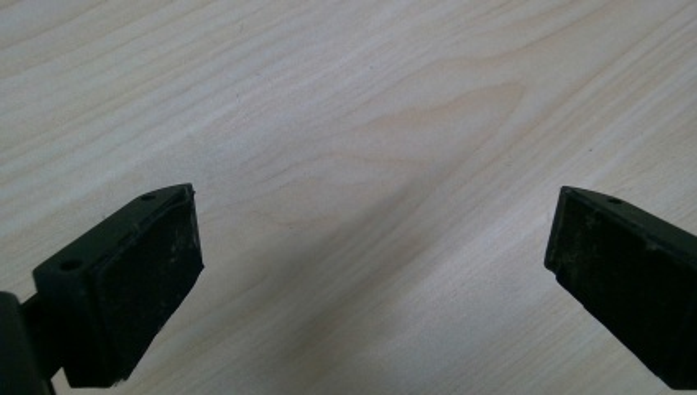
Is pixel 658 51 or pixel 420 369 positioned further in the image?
pixel 658 51

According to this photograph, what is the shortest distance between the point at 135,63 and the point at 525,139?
156 millimetres

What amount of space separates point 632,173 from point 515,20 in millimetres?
82

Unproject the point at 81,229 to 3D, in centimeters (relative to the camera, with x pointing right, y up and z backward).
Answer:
(-9.6, -1.1, -12.7)

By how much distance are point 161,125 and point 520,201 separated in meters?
0.142

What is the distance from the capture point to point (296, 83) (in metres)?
0.139

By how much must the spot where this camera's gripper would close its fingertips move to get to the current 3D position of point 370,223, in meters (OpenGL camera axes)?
(-0.001, -0.002, -0.024)

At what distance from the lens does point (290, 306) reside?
5.18 inches

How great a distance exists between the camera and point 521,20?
0.497 feet

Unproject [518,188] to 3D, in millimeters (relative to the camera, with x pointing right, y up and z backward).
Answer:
(69, 4, -144)

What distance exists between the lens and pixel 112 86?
132 mm

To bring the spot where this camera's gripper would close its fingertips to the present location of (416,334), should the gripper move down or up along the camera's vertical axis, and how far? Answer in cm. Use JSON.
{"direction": "down", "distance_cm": 4.5}

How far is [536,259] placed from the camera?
0.468 ft

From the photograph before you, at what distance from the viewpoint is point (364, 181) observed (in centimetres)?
13.8

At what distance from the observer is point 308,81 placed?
14.0 cm

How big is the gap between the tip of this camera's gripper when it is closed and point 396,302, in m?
0.040

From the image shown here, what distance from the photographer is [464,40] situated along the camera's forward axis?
0.148m

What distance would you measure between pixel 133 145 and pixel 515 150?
148 millimetres

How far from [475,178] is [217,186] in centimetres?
10.0

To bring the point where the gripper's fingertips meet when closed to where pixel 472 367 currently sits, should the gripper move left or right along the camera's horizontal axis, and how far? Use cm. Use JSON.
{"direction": "right", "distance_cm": 3.8}

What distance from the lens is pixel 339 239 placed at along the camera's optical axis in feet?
0.444

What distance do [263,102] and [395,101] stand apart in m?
0.052

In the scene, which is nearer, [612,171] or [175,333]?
[175,333]

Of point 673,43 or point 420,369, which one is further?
point 673,43

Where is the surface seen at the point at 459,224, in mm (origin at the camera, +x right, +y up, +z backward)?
(44, -11, -141)
